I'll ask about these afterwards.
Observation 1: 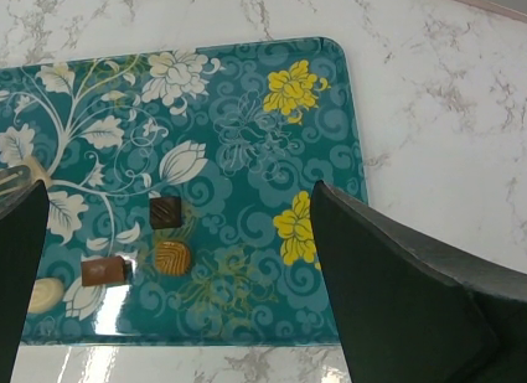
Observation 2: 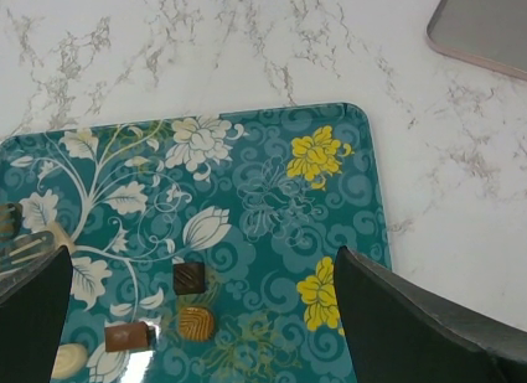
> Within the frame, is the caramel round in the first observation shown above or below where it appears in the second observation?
above
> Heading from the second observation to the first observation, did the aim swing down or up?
down
